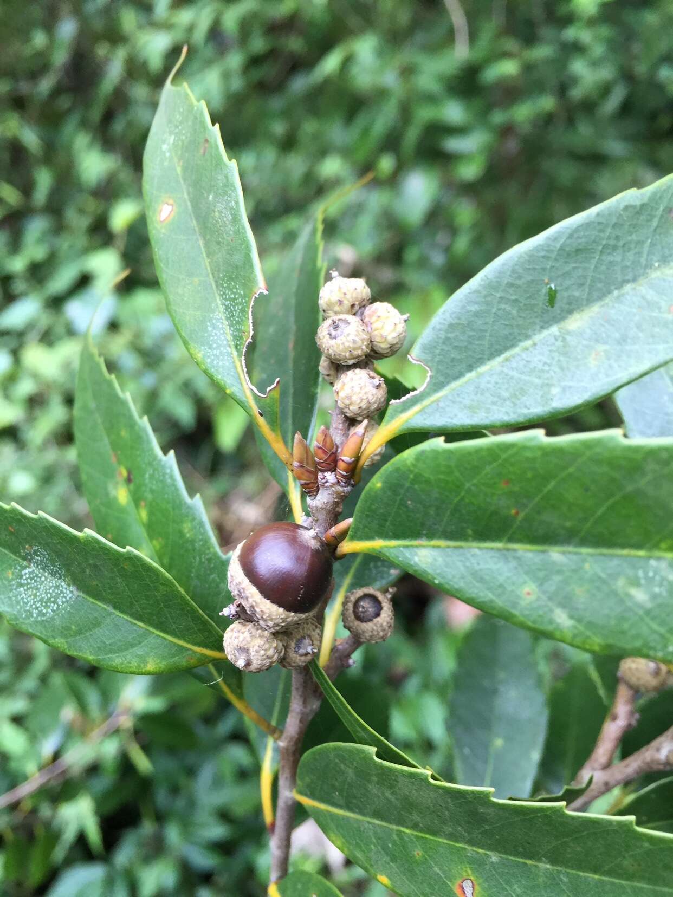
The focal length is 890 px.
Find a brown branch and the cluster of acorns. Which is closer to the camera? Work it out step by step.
Brown branch: at (292, 748), depth ≈ 22.6 cm
Cluster of acorns: at (290, 600), depth ≈ 18.7 cm
Comparison: 18.7 < 22.6
Closer: cluster of acorns
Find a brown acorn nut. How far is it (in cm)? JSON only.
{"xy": [280, 574], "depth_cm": 18.5}
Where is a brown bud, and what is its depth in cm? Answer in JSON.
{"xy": [304, 466], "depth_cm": 20.0}
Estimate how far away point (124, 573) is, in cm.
19.1
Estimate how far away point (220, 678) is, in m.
0.223
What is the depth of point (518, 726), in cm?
31.0
